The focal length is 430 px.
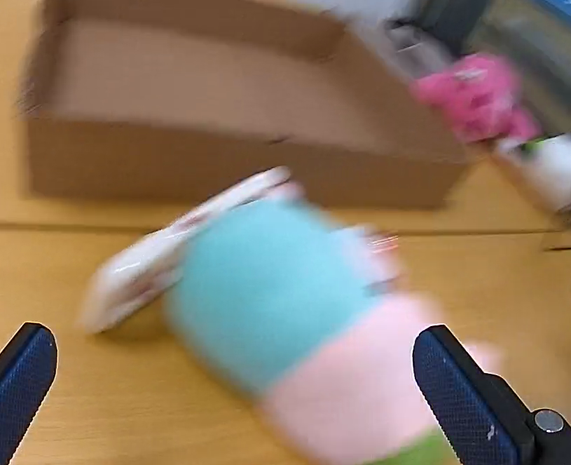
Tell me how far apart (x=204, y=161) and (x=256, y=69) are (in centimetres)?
29.7

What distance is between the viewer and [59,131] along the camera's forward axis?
0.22 metres

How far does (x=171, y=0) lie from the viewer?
462 millimetres

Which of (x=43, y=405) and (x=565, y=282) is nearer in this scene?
(x=43, y=405)

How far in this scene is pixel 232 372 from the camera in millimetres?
213

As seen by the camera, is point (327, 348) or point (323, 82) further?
point (323, 82)

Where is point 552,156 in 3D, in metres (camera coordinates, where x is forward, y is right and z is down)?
(0.620, 0.457, -0.117)

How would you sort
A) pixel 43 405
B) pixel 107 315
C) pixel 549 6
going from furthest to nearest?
pixel 549 6
pixel 107 315
pixel 43 405

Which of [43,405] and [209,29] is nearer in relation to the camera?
[43,405]

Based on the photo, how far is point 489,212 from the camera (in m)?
0.54

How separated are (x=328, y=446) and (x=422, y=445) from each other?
4.6cm

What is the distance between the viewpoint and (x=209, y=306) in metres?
0.21

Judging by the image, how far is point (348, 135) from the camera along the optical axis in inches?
19.55

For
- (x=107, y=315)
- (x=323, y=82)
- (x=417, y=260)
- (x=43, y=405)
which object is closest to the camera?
(x=43, y=405)

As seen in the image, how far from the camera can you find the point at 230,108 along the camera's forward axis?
0.43m

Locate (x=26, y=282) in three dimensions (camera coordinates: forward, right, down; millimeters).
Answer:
(219, -150, 32)

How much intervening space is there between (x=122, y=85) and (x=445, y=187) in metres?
0.34

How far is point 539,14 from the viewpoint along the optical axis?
83.7cm

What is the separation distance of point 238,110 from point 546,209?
563 mm

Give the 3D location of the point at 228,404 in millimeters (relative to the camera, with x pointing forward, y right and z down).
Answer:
(227, -30, 97)

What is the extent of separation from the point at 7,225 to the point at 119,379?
125mm

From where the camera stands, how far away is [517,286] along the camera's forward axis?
0.44 metres

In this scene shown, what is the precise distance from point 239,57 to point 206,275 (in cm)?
41.3
